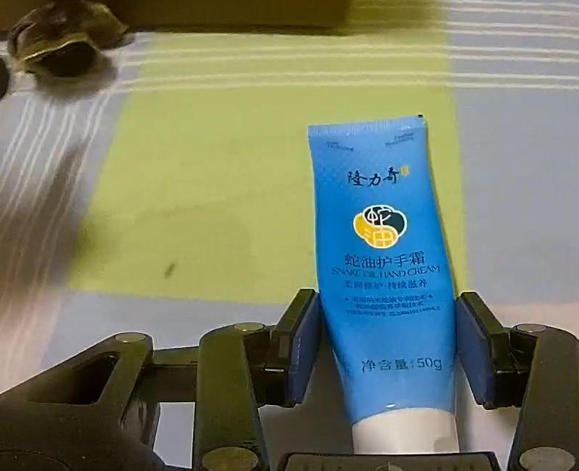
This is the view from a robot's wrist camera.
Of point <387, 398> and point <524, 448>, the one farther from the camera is point <387, 398>.
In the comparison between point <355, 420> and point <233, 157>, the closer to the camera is point <355, 420>.
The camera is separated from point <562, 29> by 22.2 cm.
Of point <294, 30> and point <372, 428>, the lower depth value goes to point <372, 428>.
